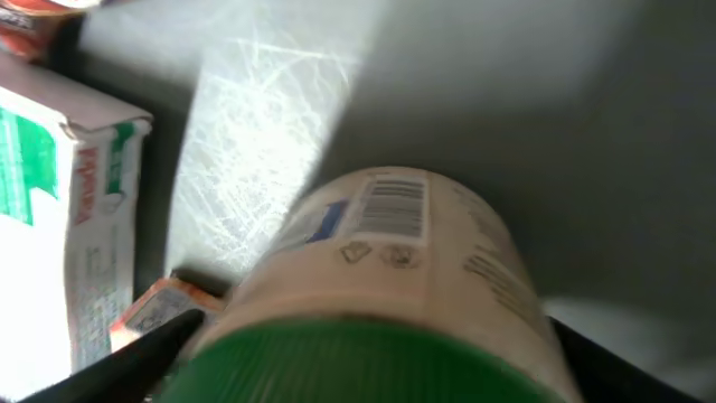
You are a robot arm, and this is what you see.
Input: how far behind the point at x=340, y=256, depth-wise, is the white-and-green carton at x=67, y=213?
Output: The gap is 1.0 in.
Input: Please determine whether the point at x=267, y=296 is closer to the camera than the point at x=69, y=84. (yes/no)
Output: Yes
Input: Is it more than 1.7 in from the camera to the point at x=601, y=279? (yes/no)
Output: Yes
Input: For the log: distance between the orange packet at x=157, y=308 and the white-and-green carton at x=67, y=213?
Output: Best guess: 1.6 in.
